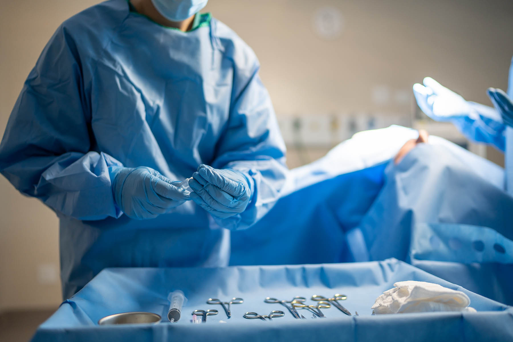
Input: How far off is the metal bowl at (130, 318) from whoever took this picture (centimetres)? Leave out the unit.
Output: 97.8
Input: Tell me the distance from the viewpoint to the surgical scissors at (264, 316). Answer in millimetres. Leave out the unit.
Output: 1003
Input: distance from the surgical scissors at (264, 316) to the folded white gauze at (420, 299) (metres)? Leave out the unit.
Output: 0.291
